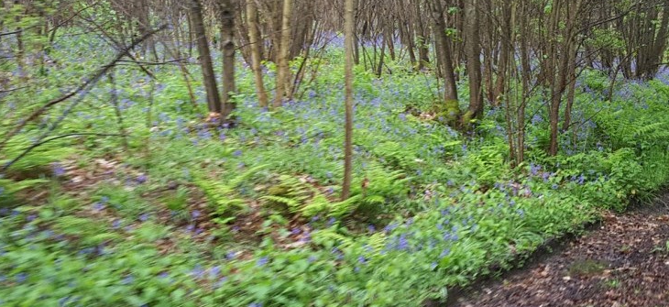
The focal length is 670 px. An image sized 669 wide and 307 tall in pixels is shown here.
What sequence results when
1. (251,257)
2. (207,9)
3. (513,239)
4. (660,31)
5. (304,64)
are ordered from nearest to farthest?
(251,257), (513,239), (304,64), (207,9), (660,31)

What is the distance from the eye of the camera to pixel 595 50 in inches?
513

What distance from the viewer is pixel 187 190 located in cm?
589

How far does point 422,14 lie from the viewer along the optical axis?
15126 millimetres

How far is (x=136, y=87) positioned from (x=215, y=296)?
6.28m

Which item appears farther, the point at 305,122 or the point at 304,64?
the point at 304,64

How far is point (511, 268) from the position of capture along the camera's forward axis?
5.72m

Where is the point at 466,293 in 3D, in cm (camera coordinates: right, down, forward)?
(98, 105, 515)

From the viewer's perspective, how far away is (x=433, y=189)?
7076 mm

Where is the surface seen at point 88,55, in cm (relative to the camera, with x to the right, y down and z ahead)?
(-401, -160, 1081)

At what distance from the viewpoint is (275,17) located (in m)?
10.5

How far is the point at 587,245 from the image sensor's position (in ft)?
21.2

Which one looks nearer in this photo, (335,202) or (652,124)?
(335,202)

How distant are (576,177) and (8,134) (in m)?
6.05

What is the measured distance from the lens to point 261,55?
1064 centimetres

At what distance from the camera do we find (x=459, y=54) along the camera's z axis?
1196 cm

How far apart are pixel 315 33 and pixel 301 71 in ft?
10.5

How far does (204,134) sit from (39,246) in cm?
353

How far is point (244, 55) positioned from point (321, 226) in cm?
657

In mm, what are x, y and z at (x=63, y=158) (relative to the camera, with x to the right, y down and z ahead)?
(-2421, 38, 5969)

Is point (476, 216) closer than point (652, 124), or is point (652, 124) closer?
point (476, 216)

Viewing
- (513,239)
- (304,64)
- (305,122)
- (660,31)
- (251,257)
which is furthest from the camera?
(660,31)

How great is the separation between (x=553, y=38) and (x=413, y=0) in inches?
198
